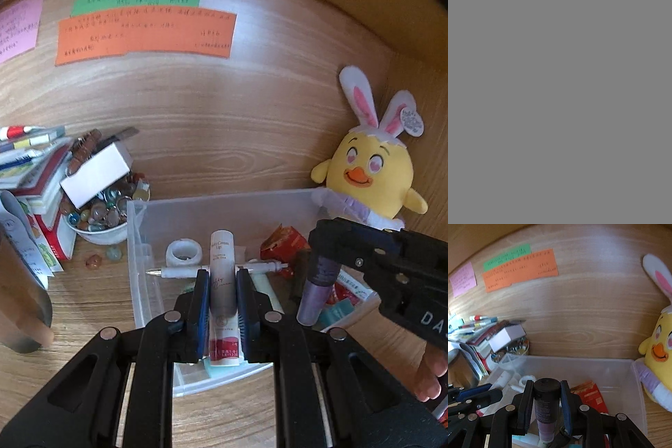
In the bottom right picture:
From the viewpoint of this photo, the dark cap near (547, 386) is 109 millimeters away.
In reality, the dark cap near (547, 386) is 24 millimeters wide.
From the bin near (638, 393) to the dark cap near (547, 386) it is 130 millimeters.
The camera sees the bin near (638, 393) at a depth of 129 millimeters.
